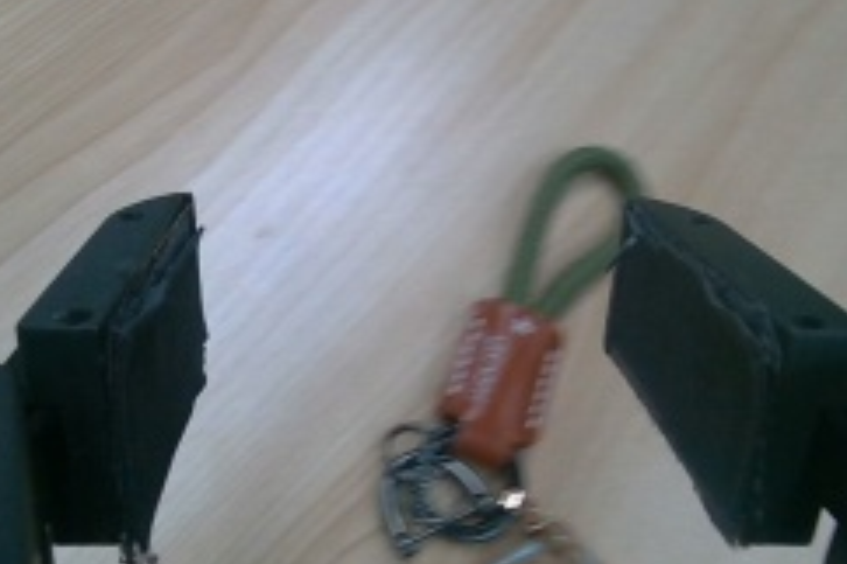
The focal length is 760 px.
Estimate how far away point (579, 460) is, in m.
0.20
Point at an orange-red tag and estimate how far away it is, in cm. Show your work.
Position in the image: (498, 394)
Edges: (474, 461), (525, 309)
Size in pixels = sqrt((525 - 474)^2 + (461 - 309)^2) = 160 px
True size ≈ 4.1 cm
Distance = focal length * true size / size in pixels = 760 * 4.1 / 160 = 19.5 cm
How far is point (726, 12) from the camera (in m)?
0.27
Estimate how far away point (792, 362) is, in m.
0.08
